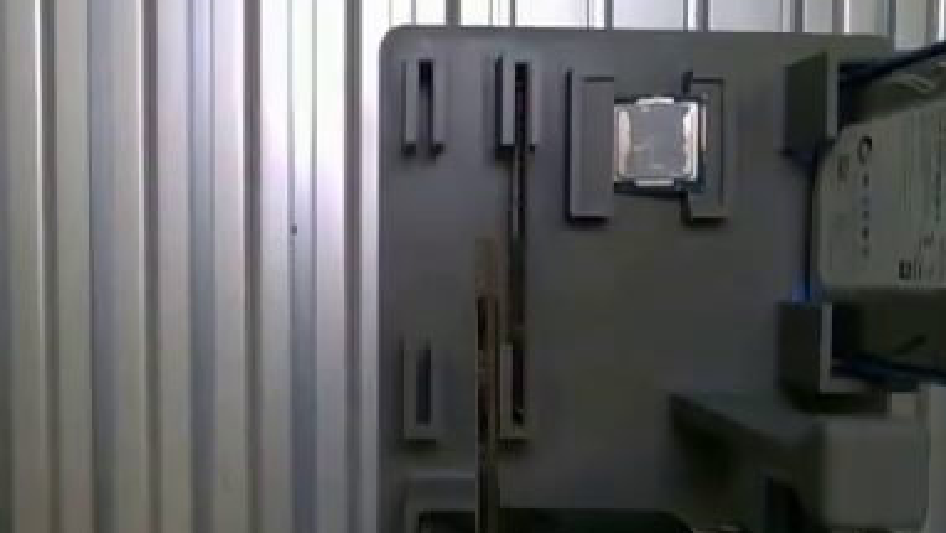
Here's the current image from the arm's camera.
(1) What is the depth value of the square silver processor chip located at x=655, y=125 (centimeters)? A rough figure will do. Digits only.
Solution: 38
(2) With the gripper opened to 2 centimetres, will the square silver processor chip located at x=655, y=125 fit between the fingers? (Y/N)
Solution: N
